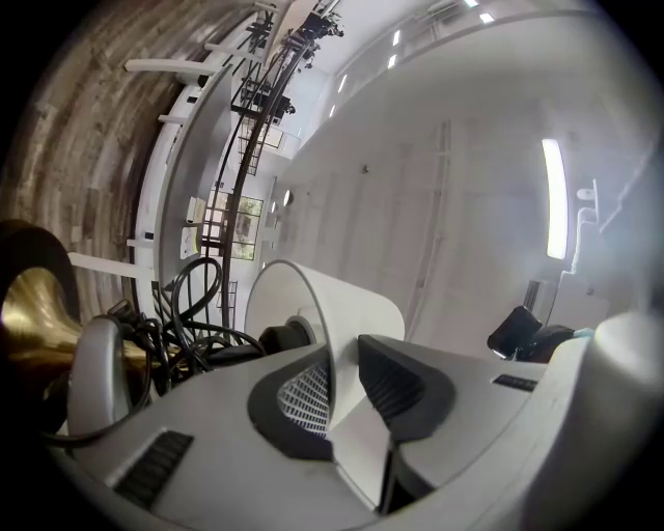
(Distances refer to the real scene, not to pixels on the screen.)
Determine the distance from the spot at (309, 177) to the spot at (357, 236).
3532 millimetres
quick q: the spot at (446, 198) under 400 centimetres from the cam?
yes
